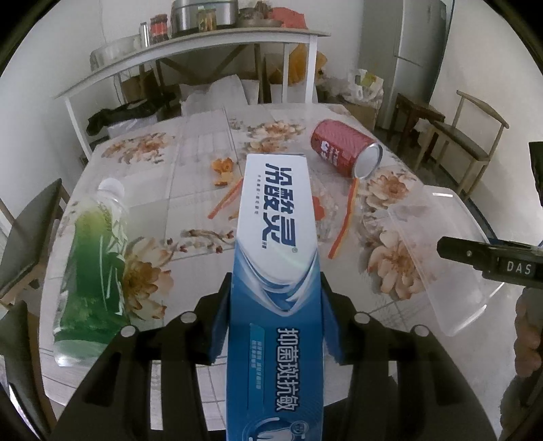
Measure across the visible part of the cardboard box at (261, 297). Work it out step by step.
Real size ≈ 4.4 cm
Edges: (230, 297), (320, 297)
Apparent size = 320 - 230 = 90 px
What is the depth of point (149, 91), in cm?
115.6
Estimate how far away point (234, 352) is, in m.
0.08
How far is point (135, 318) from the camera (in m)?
0.15
